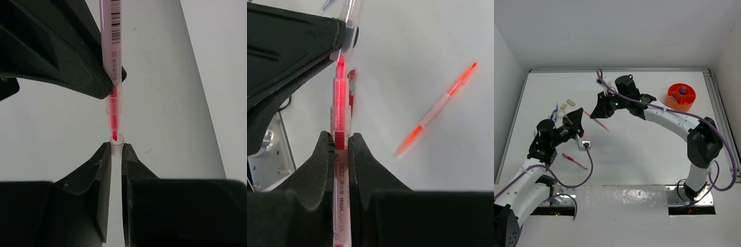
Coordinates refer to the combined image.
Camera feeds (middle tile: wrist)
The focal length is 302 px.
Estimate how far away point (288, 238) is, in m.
0.037
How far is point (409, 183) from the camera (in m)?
0.350
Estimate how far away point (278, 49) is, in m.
0.151
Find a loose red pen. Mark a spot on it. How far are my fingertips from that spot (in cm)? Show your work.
Where the fingertips would meet: at (342, 139), depth ≈ 14.9 cm
Loose red pen: at (438, 109), depth ≈ 34.4 cm
Forward = object depth - fingertip depth = 34.4 - 14.9 = 19.5 cm
Right of the fingertips ≈ 10.8 cm
Down from the fingertips ≈ -0.3 cm
Distance = sqrt(forward^2 + right^2 + down^2) = sqrt(19.5^2 + 10.8^2 + (-0.3)^2) = 22.3 cm
